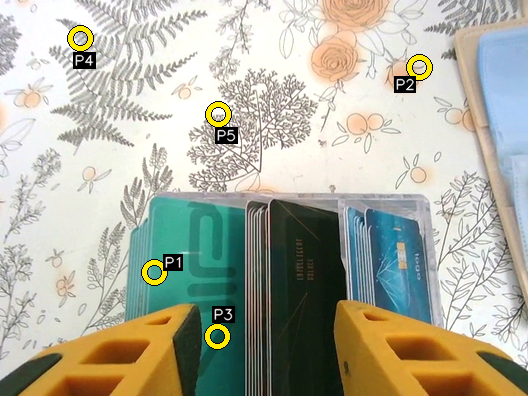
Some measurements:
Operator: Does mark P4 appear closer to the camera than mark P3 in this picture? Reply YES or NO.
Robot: NO
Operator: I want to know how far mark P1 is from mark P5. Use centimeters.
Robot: Around 11.1 centimeters.
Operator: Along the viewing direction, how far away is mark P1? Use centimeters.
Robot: Looks like 10.6 centimeters.
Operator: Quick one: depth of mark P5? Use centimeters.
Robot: 18.9 centimeters.
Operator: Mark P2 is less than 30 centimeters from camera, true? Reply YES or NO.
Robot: YES
